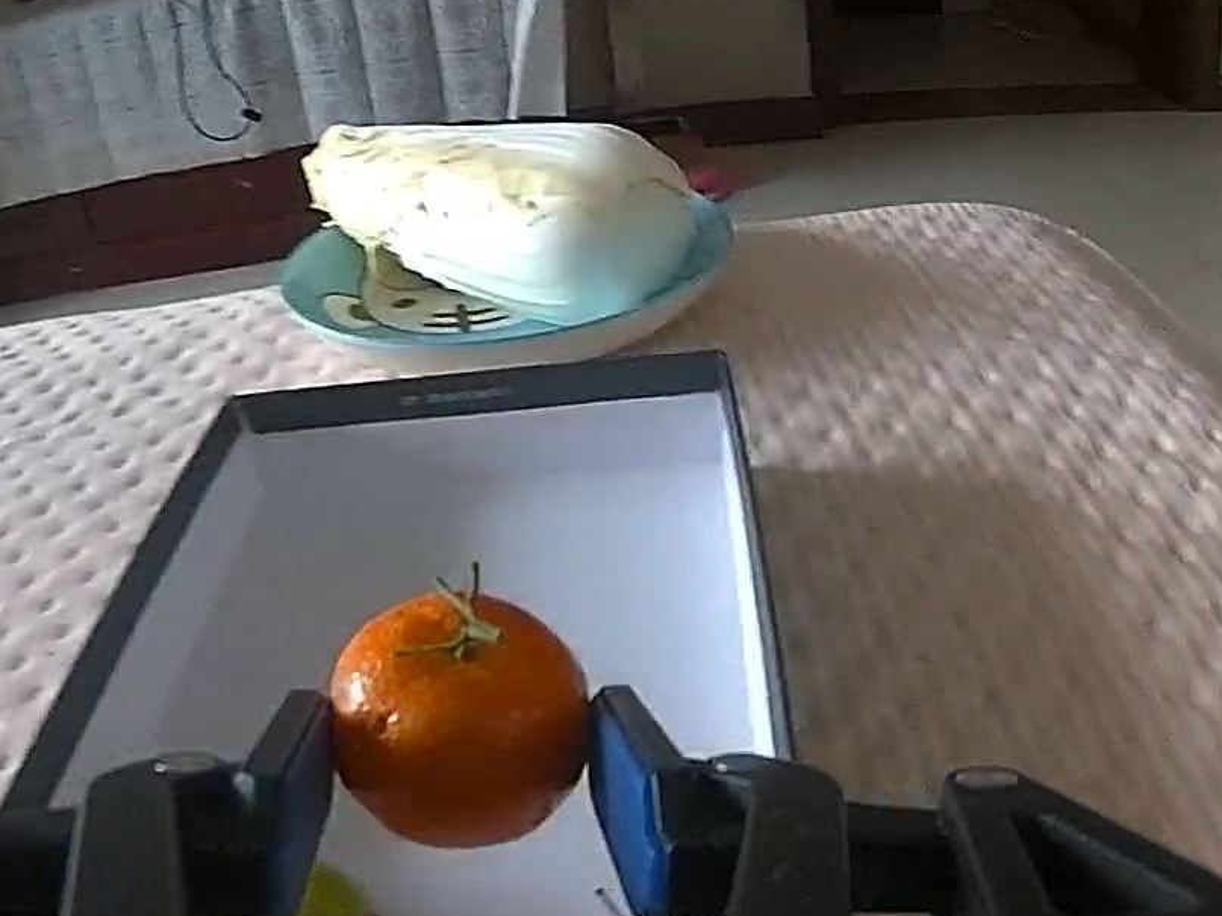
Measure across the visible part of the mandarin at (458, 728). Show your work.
Actual size: about 3.4 cm
Edges: (458, 589), (458, 848)
Size in pixels = 848 - 589 = 259 px
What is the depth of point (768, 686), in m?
0.253
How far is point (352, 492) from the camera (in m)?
0.391
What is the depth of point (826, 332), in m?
0.460
